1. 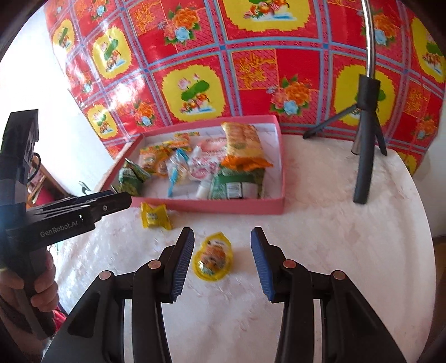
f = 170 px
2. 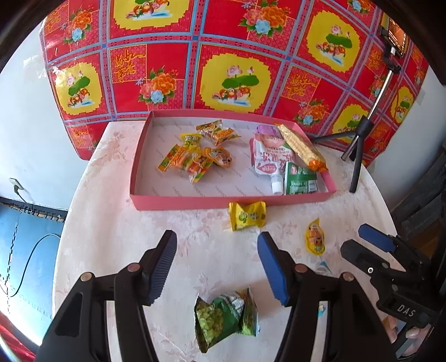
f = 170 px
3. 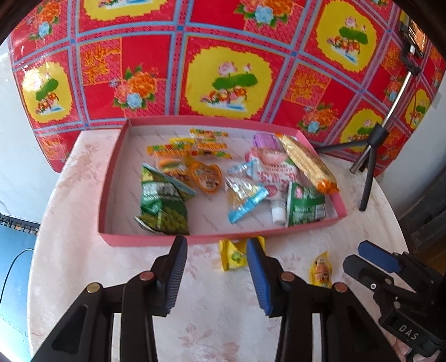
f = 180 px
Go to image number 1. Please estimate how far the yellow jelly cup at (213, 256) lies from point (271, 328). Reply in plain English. Straight-line distance, the yellow jelly cup at (213, 256) to point (271, 328): 88 millimetres.
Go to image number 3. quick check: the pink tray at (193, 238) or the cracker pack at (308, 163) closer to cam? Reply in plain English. Checking the pink tray at (193, 238) against the cracker pack at (308, 163), the one with less depth is the pink tray.
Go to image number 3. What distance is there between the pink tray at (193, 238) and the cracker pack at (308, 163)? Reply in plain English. The Euclidean distance from the pink tray at (193, 238) to the cracker pack at (308, 163) measures 149 millimetres.
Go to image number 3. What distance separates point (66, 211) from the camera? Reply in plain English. The range from the camera to point (66, 211) is 143 millimetres.
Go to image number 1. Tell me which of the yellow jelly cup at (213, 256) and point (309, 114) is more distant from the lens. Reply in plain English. Seen from the camera, of the yellow jelly cup at (213, 256) and point (309, 114) the further one is point (309, 114).
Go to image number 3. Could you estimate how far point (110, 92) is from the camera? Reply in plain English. From where the picture was taken, point (110, 92) is about 198 millimetres away.
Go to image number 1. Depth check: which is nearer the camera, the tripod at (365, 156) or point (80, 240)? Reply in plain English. Depth-wise, of the tripod at (365, 156) and point (80, 240), the nearer is the tripod at (365, 156).
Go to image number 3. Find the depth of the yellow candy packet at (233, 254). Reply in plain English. The depth of the yellow candy packet at (233, 254) is 149 millimetres.
